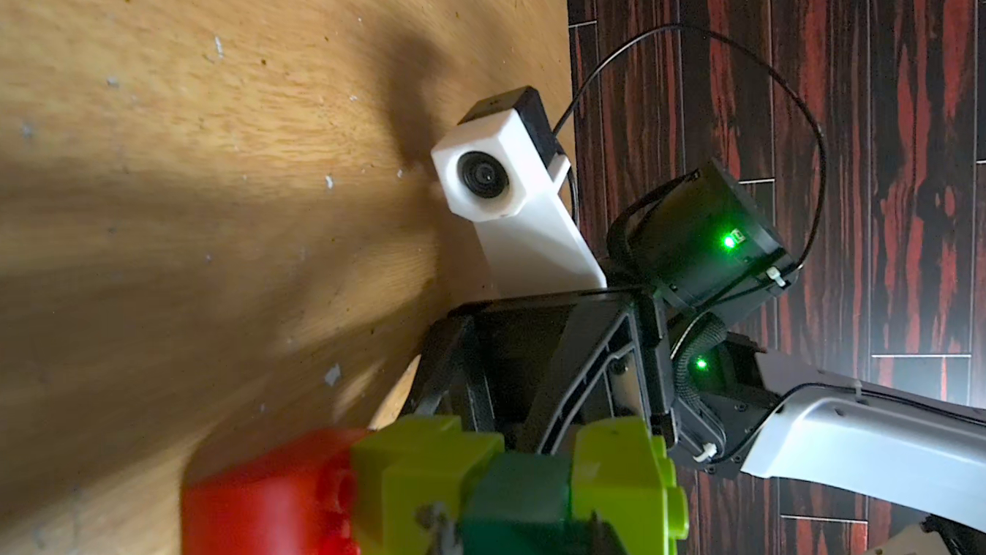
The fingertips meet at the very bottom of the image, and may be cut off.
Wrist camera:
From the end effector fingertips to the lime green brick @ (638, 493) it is 3 centimeters.
